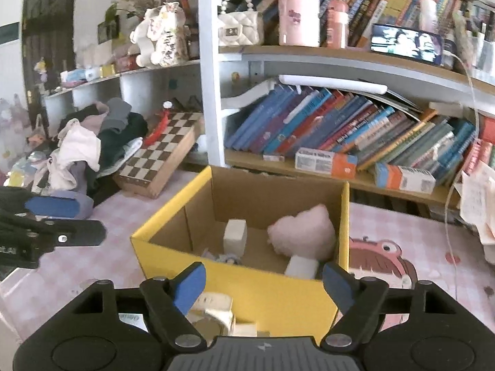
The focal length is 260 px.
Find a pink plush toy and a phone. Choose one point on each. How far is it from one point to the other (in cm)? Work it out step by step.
Pink plush toy: pixel (308, 234), depth ≈ 36.7 cm
Phone: pixel (407, 42), depth ≈ 37.3 cm
Difference in the image plane ≈ 43.0 cm
Depth difference = 37.3 - 36.7 = 0.6 cm
Straight-line distance = √(difference in the image plane² + depth difference²) = √(43.0² + 0.6²) = 43.0 cm
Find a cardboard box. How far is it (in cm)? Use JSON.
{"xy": [285, 306], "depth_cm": 24.6}
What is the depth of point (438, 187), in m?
0.53
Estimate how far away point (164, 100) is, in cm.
94.1
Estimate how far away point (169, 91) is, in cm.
94.2
